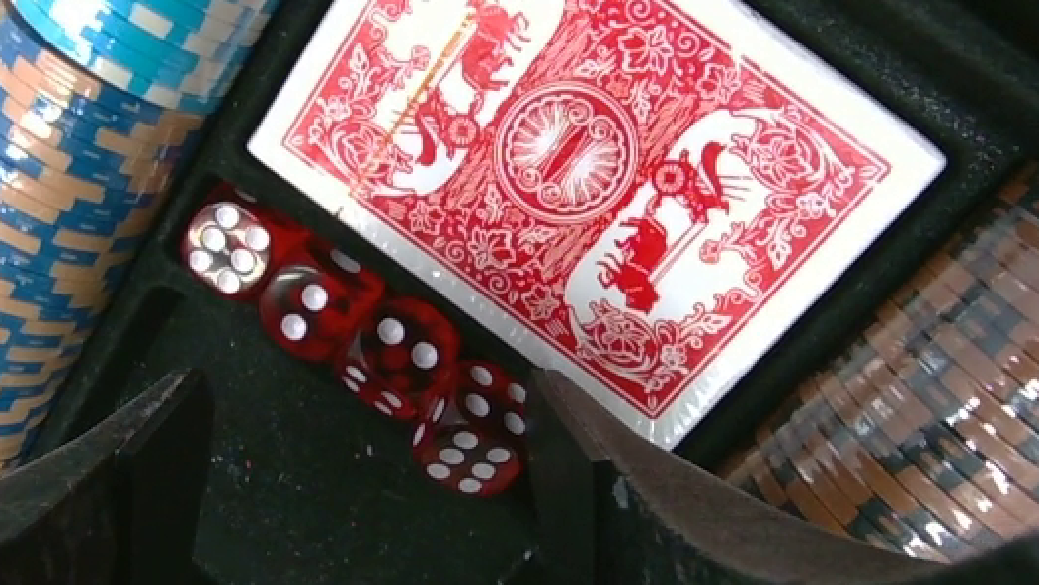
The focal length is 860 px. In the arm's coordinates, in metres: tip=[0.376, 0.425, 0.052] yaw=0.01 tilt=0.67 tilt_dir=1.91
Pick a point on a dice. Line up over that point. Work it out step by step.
Dice: at (394, 362)
Spot straight below the gripper: (376, 380)
Error right in the picture ≈ 0.003 m
Error up in the picture ≈ 0.003 m
Picture right, in the arm's axes = (cos(yaw), sin(yaw)) = (cos(0.01), sin(0.01)) = (1.000, 0.010)
Picture up, in the arm's axes = (-sin(yaw), cos(yaw)) = (-0.010, 1.000)
Move = error right × picture right + error up × picture up = 0.003 × (1.000, 0.010) + 0.003 × (-0.010, 1.000) = (0.003, 0.003) m
Goal = tip + move = (0.376, 0.425) + (0.003, 0.003) = (0.379, 0.428) m
Distance to move = √(0.003² + 0.003²) = 0.004 m
Already lined up (within 0.02 m)? 0.004 < 0.02, so yes
